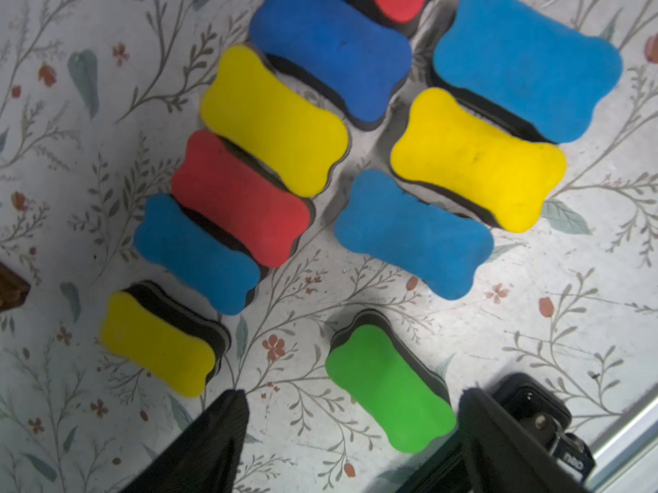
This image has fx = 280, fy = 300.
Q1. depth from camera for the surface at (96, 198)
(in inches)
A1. ~7.1 inches.

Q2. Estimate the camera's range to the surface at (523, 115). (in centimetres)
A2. ~10.9 centimetres.

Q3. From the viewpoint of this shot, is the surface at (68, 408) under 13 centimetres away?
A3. No.

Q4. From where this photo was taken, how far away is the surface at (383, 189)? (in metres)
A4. ~0.125 metres.

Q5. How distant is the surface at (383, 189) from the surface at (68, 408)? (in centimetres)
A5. ~27.2 centimetres.

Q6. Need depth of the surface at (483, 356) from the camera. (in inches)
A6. ~5.9 inches.

